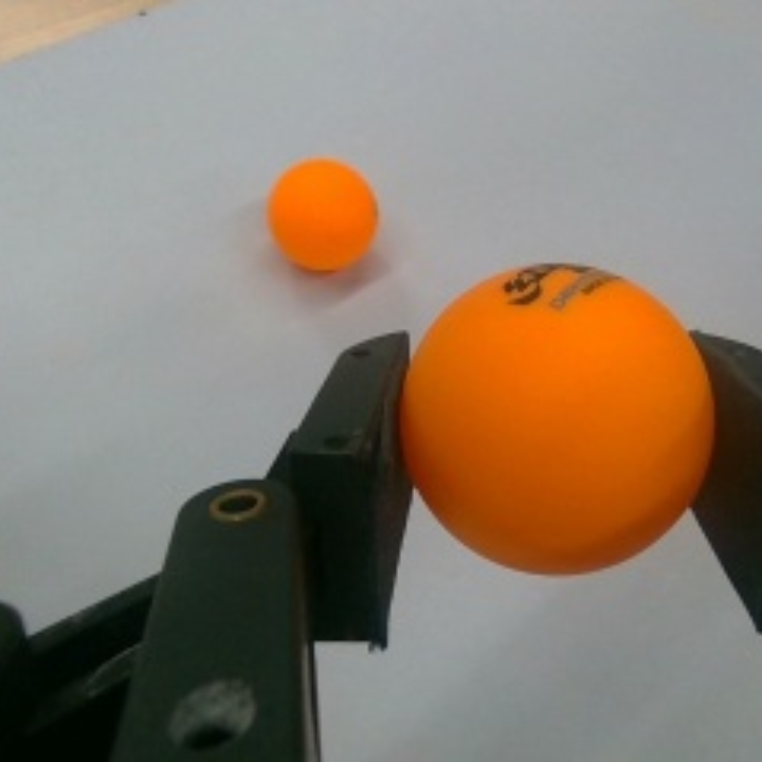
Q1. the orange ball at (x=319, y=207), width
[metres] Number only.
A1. 0.038

